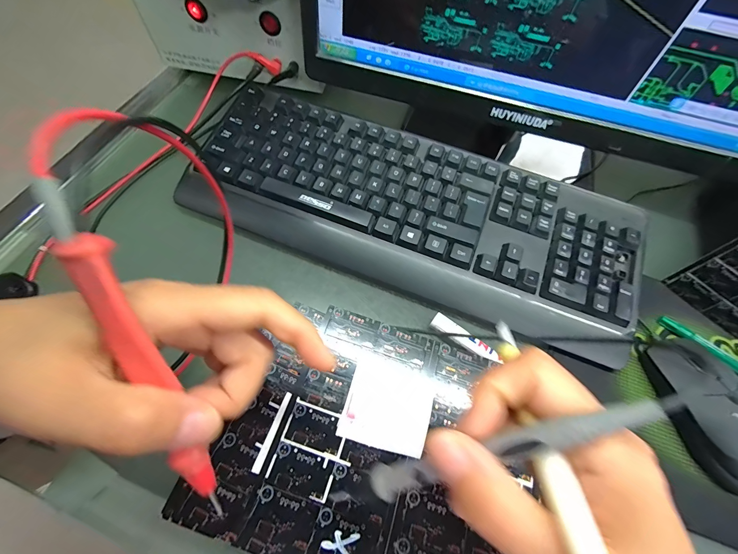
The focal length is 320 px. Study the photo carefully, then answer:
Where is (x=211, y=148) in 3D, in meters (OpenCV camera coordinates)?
(-0.154, -0.126, 0.316)

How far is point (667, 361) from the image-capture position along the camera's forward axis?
26.4 centimetres

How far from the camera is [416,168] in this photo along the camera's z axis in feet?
1.035

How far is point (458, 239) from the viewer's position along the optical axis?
0.292 metres

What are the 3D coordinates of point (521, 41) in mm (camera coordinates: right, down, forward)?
(125, -194, 265)

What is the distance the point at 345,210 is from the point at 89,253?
0.723 ft

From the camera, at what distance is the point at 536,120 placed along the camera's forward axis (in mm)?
304

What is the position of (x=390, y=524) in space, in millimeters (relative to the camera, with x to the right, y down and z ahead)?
(12, 145, 189)

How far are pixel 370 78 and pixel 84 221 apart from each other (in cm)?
31.0

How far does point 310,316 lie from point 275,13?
1.045 feet

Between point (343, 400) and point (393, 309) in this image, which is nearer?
point (343, 400)

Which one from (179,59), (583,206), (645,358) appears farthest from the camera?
(179,59)

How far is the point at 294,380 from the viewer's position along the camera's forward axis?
0.222 m

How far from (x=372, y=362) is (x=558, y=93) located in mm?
283

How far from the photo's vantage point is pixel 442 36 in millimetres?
277

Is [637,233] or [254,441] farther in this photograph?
[637,233]

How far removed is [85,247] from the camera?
100 millimetres

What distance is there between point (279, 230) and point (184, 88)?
0.261 meters

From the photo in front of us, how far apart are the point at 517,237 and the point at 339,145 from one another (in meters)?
0.196

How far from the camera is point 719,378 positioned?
9.80 inches

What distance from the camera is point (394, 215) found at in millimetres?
299

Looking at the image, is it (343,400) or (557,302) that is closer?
(343,400)

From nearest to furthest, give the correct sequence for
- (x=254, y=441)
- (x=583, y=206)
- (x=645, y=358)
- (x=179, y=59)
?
1. (x=254, y=441)
2. (x=645, y=358)
3. (x=583, y=206)
4. (x=179, y=59)
